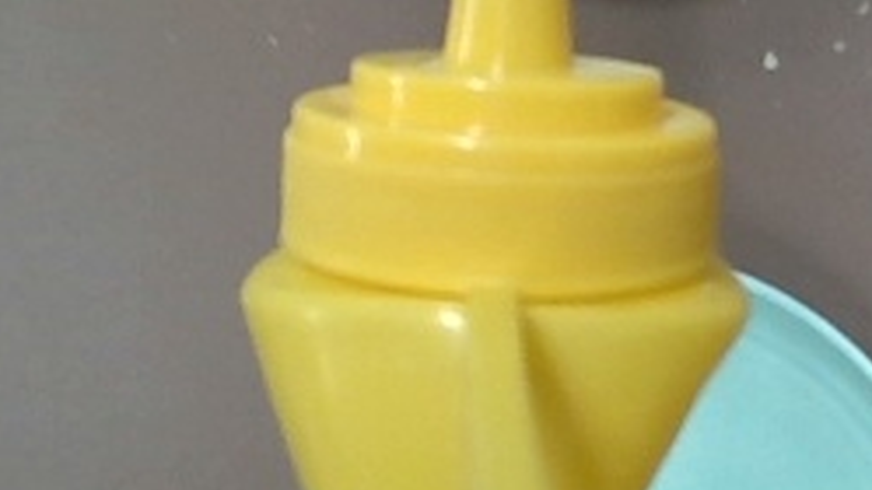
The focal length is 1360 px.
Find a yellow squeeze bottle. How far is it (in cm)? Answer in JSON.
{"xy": [495, 306], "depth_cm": 10.6}
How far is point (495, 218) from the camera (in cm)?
10.7
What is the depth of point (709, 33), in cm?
39.3
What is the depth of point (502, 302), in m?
0.106
